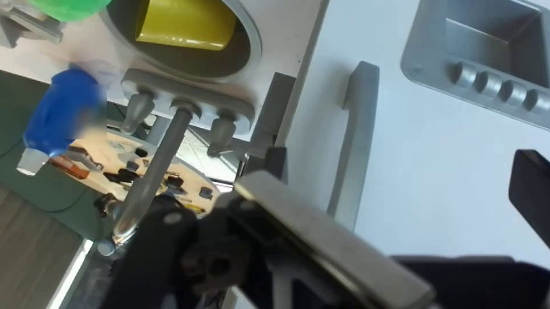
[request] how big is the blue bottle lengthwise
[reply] 13.0 cm end to end.
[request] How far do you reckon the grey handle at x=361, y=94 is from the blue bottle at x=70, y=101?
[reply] Best guess: 40.3 cm.
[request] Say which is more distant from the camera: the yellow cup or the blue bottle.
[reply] That's the blue bottle.
